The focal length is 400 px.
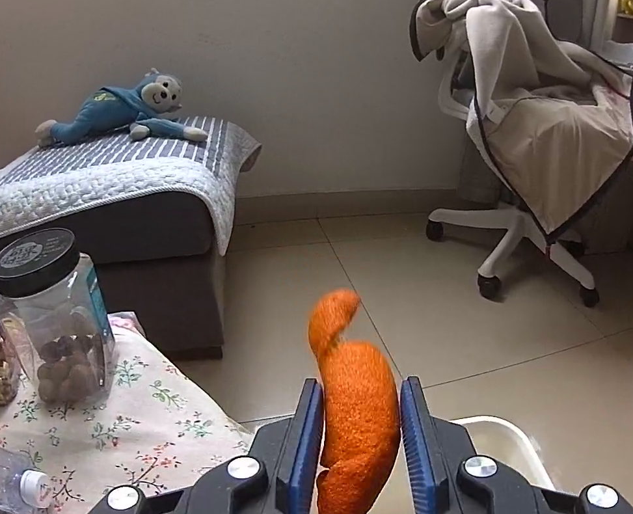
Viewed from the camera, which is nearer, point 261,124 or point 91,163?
point 91,163

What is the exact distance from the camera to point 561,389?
2.258 ft

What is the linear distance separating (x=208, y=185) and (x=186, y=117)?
1.520 ft

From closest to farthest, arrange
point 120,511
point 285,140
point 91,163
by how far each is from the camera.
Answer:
1. point 120,511
2. point 91,163
3. point 285,140

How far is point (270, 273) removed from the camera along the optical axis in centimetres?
103.2

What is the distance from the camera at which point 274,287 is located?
3.218 ft

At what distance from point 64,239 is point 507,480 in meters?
0.380

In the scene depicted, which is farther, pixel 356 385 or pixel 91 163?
pixel 91 163

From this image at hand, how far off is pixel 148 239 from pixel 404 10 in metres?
0.995

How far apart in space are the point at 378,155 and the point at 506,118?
584mm

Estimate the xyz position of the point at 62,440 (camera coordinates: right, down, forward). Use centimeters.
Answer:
(-25.0, 16.4, 29.8)

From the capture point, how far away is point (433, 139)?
4.215ft

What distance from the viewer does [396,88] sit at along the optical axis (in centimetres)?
116.9

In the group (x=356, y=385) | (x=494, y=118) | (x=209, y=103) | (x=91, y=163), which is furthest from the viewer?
(x=209, y=103)

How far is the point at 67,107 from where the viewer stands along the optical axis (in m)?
0.952

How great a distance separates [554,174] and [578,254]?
2.166 ft

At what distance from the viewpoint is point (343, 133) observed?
3.970ft

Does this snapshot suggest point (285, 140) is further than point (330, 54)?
Yes

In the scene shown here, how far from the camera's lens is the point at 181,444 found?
0.320 metres

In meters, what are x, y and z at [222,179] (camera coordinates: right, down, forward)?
(-0.166, -0.136, 0.681)

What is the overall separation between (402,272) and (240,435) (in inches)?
30.86

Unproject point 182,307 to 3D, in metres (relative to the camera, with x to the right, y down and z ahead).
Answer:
(-0.235, 0.084, 0.671)

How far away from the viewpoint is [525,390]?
0.693m
